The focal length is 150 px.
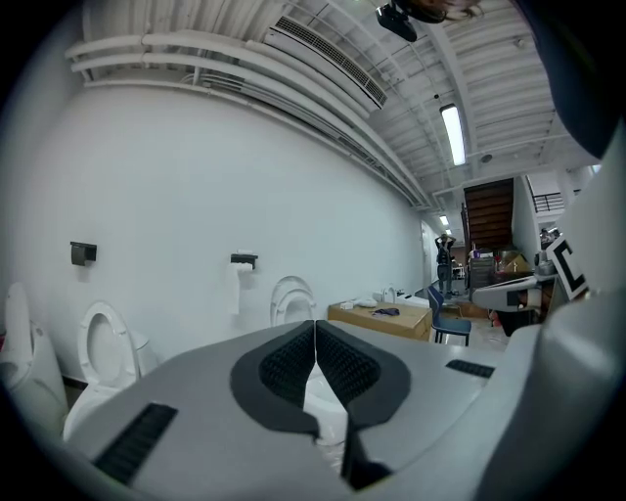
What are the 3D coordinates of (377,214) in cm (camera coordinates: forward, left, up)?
(210.8, -96.6, 55.9)

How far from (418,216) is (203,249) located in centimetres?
467.9

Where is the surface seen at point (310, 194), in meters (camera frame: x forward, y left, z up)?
(1.387, 0.027, 0.560)

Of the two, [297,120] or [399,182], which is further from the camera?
[399,182]

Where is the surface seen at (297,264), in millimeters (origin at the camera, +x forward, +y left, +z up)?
(1246, 132, -112)

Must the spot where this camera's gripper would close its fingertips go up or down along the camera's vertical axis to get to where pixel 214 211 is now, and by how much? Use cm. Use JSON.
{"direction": "up", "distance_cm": 32.7}

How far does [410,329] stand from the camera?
2.556ft

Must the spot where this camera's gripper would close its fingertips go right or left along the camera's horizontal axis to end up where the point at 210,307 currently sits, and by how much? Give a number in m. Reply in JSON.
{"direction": "left", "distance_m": 0.681}

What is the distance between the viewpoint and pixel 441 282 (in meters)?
3.12

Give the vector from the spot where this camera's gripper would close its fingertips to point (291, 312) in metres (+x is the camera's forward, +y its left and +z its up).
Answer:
(0.833, 0.151, -0.356)

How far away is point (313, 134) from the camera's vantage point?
1.39 metres

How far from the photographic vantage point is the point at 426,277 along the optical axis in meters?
3.71

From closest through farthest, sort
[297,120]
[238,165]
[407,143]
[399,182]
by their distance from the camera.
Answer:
[238,165], [297,120], [407,143], [399,182]

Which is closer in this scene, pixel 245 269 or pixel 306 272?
pixel 245 269

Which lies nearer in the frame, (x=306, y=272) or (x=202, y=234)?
(x=202, y=234)

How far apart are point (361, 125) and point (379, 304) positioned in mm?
1938

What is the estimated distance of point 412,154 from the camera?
1.97 metres

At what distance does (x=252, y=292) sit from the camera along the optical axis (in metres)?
1.01

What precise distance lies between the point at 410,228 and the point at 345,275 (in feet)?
8.14

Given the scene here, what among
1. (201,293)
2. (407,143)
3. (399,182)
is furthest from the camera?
(399,182)

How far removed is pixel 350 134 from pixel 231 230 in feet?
5.34

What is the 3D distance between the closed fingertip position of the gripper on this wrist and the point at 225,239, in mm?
1027

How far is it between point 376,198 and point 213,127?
2224 mm

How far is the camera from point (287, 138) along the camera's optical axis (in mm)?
1273

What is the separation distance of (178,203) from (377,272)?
7.362 feet

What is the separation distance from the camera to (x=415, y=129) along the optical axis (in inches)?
58.72

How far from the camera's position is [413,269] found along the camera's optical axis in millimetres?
2935
